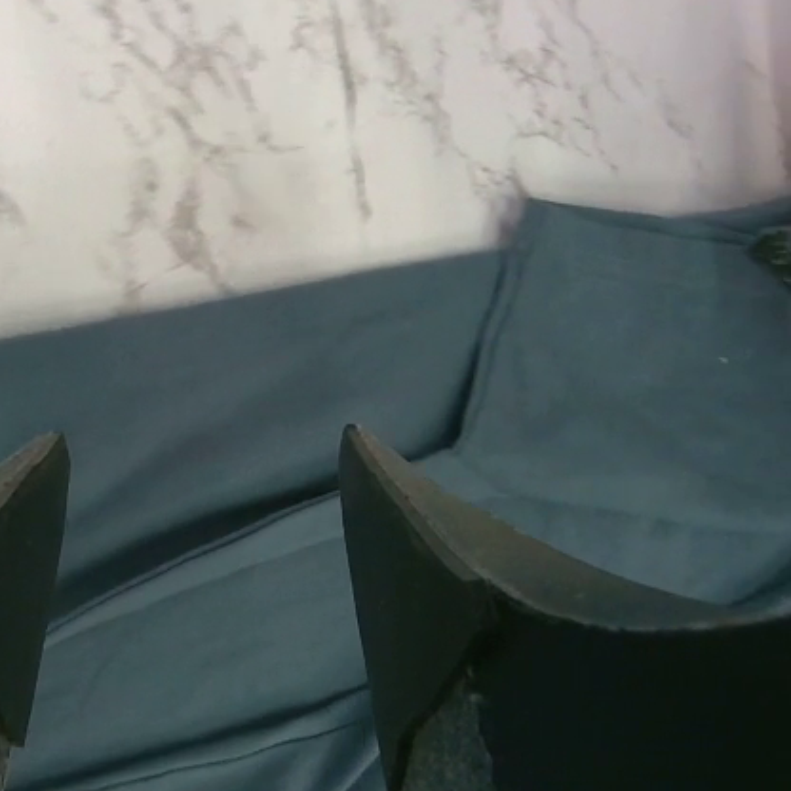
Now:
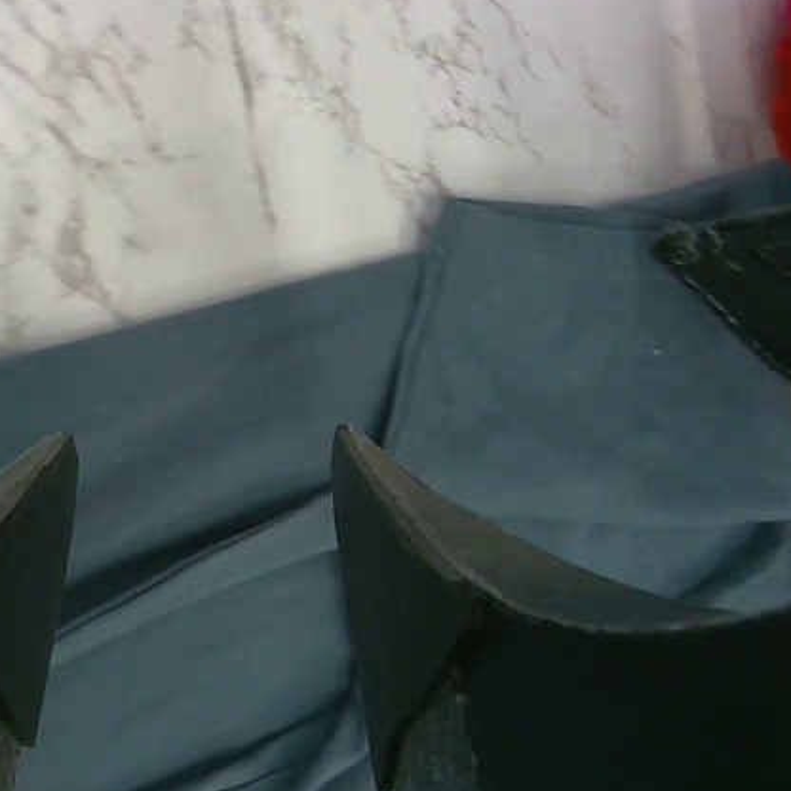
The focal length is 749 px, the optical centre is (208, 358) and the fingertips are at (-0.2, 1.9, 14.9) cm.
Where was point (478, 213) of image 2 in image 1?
[558, 215]
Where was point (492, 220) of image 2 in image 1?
[571, 223]
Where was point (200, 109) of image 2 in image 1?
[306, 105]
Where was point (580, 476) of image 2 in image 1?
[646, 470]
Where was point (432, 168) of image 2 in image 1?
[515, 172]
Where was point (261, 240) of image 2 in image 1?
[356, 228]
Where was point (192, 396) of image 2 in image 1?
[286, 366]
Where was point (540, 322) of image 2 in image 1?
[613, 322]
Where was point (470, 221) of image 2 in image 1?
[550, 222]
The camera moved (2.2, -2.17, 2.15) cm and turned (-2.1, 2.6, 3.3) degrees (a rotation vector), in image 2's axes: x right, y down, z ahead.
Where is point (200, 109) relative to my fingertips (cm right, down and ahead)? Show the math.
Match in image 1: (306, 105)
Lens distortion: small
With the camera's turn undone = (306, 105) rotated by (2.1, -2.6, -3.3) degrees = (257, 71)
Disparity in x = 257 - 200 = 57 px
Pixels from centre = 257 - 208 = 49 px
Depth = (focal length × move right - pixels from centre × move ahead) / disparity = (749 × 2.2 - 49 × 2.15) / 57 = (1647.8 - 105.35) / 57 = 1542.45 / 57 = 27.1 cm
Right of the camera = (x - centre x) × depth / focal length = (200 - 208) × 27.1 / 749 = -0.3 cm
Down from the camera = (y - centre y) × depth / focal length = (109 - 358) × 27.1 / 749 = -9.0 cm
Offset = (right, down, depth) - fingertips = (-0.3, -9.0, 27.1) - (-0.2, 1.9, 14.9) = (-0.1, -10.9, 12.2) cm
Between the fingers? no
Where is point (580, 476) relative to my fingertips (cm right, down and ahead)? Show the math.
Match in image 1: (646, 470)
Lens distortion: small
With the camera's turn undone = (646, 470) rotated by (2.1, -2.6, -3.3) degrees = (605, 416)
Disparity in y = 416 - 476 = -60 px
Pixels from centre = 416 - 358 = 58 px
Depth = (focal length × move down - pixels from centre × move ahead) / disparity = (749 × (-2.17) - 58 × 2.15) / (-60) = (-1625.33 - 124.7) / (-60) = -1750.03 / (-60) = 29.2 cm
Right of the camera ≈ 14.6 cm
Down from the camera ≈ 4.7 cm
Offset = (right, down, depth) - fingertips = (14.6, 4.7, 29.2) - (-0.2, 1.9, 14.9) = (14.8, 2.8, 14.3) cm
Between the fingers? no
